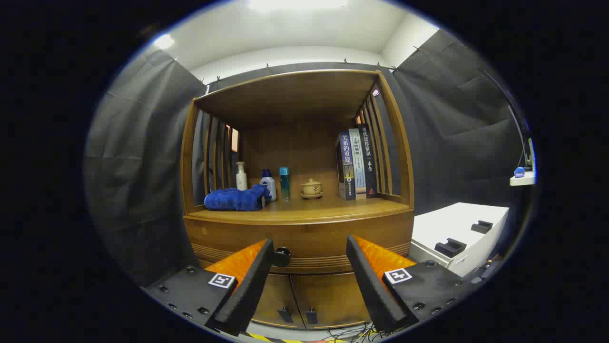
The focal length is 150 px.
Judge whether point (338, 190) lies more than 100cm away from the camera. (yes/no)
No.
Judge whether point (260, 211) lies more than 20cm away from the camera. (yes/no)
Yes.
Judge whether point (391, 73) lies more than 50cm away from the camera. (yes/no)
Yes.
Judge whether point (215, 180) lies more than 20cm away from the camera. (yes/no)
Yes.
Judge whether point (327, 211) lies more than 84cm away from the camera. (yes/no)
No.
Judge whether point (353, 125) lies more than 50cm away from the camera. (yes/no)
Yes.
